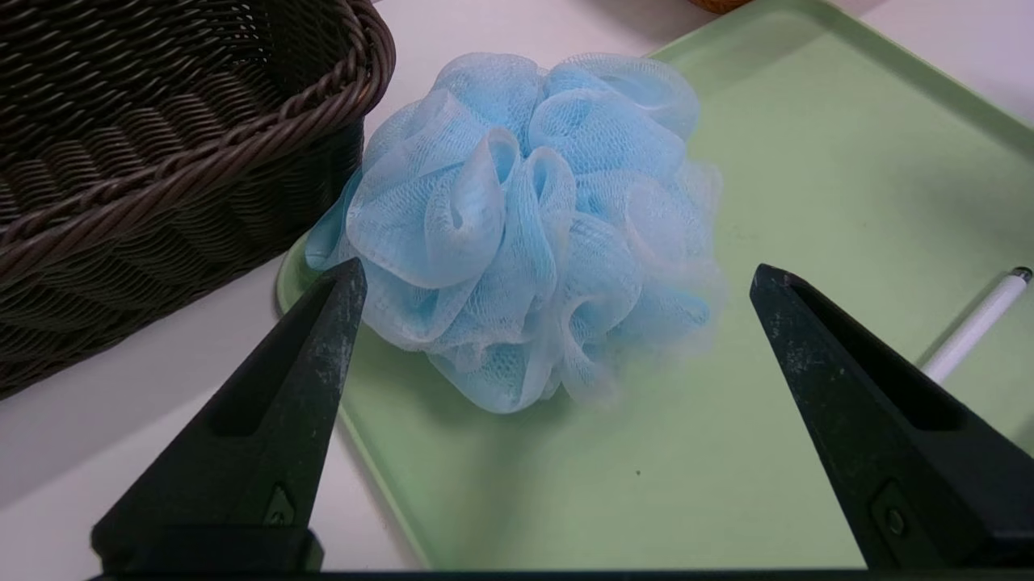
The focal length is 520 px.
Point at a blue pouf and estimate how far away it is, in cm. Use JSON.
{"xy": [533, 227], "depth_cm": 14.4}
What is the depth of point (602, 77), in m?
0.181
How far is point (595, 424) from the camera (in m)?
0.221
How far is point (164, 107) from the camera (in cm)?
30.1
